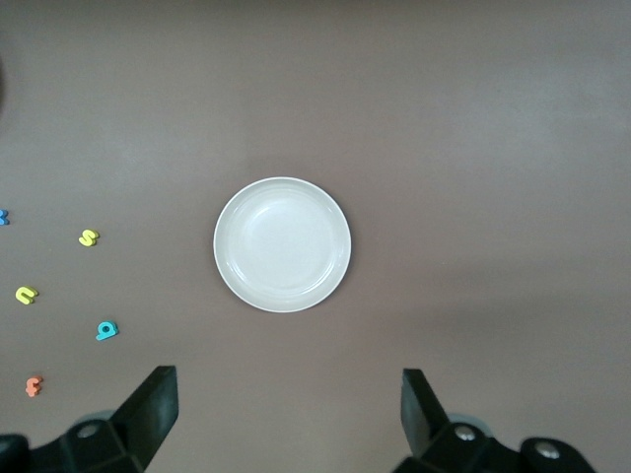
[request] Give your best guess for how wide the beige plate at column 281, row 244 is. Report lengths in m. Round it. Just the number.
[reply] 0.20
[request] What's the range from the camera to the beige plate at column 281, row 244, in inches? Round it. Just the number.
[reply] 22
